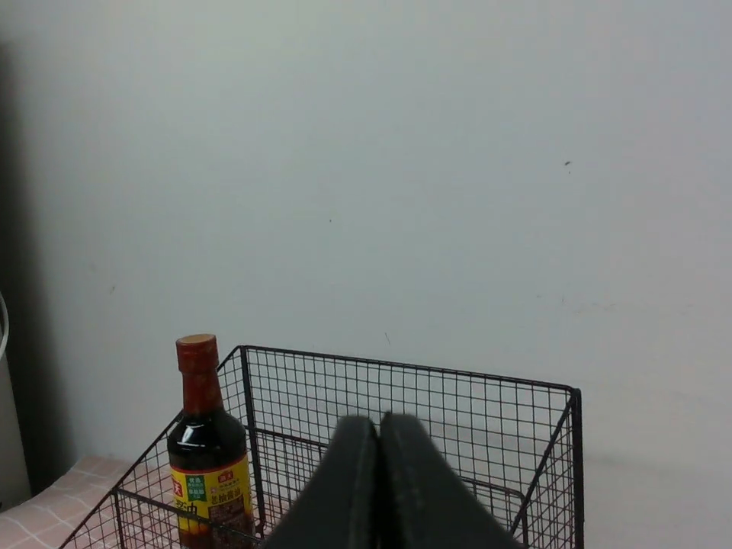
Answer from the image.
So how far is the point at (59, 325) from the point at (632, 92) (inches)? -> 35.9 inches
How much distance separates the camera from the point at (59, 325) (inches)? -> 43.2 inches
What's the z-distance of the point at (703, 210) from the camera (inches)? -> 21.1 inches
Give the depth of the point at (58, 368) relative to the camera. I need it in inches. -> 44.3 inches
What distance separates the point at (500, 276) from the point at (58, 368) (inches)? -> 31.6 inches
